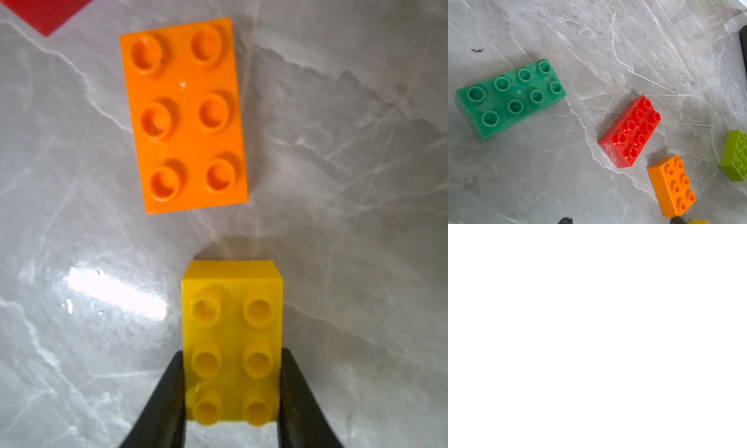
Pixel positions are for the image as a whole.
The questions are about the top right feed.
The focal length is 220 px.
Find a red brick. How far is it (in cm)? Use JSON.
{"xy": [629, 131], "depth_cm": 19.8}
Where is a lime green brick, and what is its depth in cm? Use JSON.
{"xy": [736, 155], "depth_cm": 30.2}
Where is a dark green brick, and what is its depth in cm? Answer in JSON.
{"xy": [510, 98], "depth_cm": 14.7}
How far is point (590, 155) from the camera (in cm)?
19.2
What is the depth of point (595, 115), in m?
0.207
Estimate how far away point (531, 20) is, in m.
0.194
